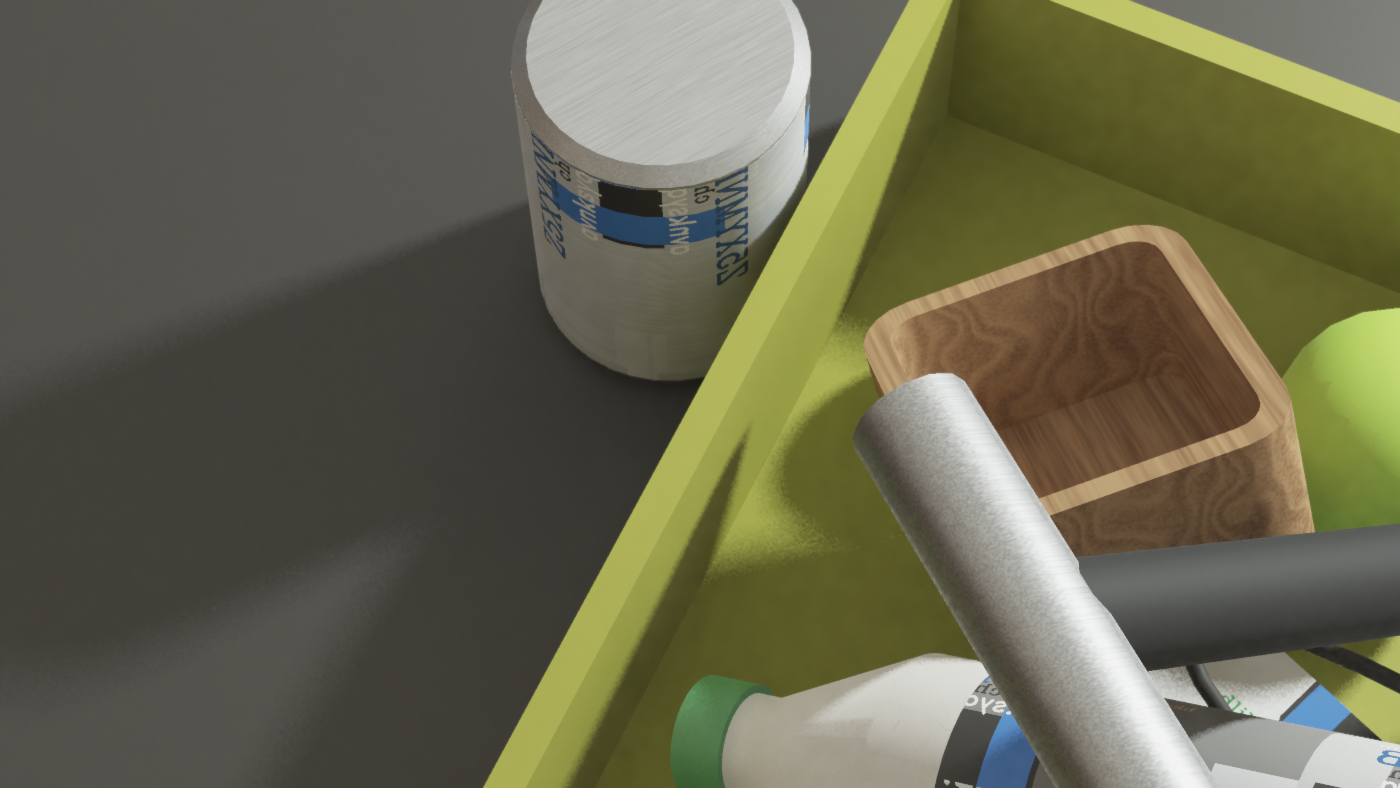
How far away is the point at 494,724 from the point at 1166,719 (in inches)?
9.40

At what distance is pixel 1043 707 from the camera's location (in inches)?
21.05

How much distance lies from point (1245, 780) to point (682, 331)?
0.715 ft

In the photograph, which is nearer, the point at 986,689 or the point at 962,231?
the point at 986,689

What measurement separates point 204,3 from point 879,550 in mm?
265

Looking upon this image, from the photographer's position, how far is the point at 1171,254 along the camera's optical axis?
0.68m

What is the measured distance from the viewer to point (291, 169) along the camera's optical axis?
0.80 metres

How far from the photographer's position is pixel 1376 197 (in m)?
0.74

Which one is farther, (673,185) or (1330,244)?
(1330,244)

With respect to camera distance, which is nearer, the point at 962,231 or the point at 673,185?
the point at 673,185

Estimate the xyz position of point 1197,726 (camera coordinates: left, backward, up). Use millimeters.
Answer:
(-107, -596, -71)

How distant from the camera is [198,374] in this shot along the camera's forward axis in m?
0.77

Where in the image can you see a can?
(659, 167)

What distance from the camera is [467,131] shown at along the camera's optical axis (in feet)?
2.63

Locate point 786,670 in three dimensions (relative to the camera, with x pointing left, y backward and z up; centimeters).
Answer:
(-2.2, -72.3, -7.2)

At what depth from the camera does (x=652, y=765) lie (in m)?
0.71

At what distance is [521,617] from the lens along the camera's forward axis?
0.73m

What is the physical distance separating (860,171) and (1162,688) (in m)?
0.15
